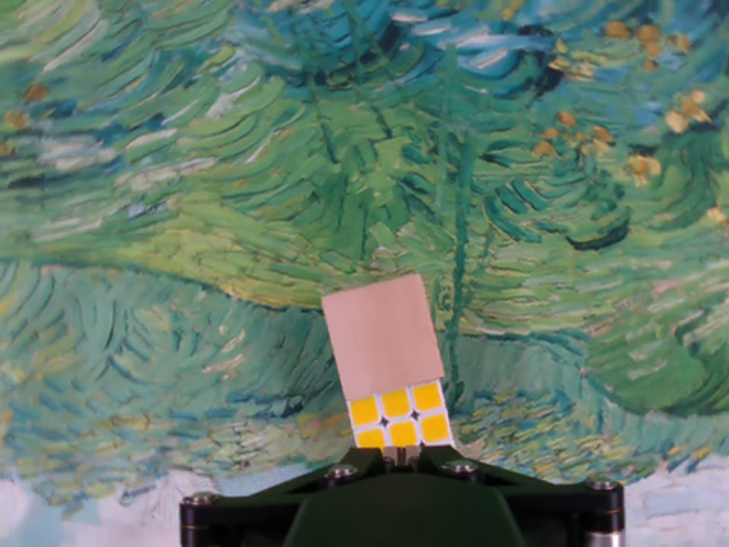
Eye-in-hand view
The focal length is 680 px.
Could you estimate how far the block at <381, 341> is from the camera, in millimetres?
roughly 391 millimetres
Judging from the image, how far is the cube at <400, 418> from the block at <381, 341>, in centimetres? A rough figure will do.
roughly 5 centimetres
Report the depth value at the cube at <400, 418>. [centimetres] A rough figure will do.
roughly 39 centimetres
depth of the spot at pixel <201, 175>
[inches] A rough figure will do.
roughly 18 inches
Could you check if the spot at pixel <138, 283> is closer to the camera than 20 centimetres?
no
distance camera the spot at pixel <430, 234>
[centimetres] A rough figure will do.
roughly 45 centimetres
